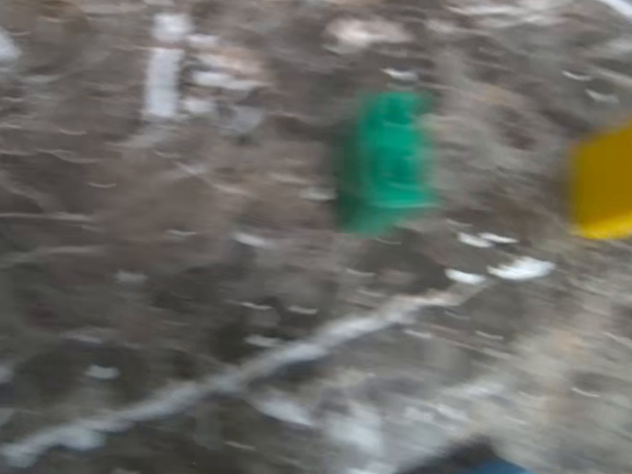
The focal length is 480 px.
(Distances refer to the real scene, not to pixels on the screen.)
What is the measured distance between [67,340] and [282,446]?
8.0cm

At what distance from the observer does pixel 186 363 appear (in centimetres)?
15.7

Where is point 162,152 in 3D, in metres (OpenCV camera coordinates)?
(-0.055, -0.028, 0.169)

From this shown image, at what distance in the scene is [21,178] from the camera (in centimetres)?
15.9

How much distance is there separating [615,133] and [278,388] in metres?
0.140

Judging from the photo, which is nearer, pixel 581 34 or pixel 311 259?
pixel 311 259

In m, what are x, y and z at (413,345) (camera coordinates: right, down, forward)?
(0.034, 0.037, 0.172)

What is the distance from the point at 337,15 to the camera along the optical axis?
19.1cm

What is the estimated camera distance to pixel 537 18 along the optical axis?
0.677 feet

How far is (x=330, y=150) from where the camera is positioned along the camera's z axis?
180mm

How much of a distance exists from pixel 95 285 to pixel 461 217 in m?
0.133

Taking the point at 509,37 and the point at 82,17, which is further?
the point at 509,37

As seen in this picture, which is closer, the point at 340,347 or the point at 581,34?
the point at 340,347

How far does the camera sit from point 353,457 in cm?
16.1

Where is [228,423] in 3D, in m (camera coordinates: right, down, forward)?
(-0.030, 0.059, 0.156)

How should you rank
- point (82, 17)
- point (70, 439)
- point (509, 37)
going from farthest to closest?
point (509, 37)
point (82, 17)
point (70, 439)

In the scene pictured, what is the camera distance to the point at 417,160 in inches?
5.62

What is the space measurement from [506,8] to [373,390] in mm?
149

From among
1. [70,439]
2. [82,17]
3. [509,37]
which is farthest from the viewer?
[509,37]

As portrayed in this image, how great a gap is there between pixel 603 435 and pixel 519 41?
0.469ft

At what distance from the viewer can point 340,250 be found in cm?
17.4

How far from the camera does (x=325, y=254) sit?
0.173m

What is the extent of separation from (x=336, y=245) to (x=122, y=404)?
0.090 m
